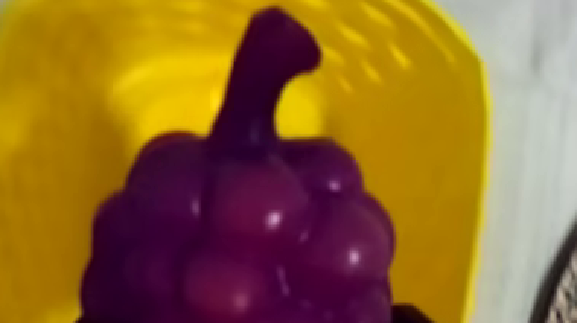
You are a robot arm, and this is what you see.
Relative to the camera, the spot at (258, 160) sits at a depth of 11 cm.
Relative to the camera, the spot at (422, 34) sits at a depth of 24 cm.
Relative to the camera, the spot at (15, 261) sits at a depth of 23 cm.
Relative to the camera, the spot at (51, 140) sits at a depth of 26 cm.
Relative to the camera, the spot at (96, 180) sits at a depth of 29 cm.
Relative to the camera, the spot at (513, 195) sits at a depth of 34 cm.
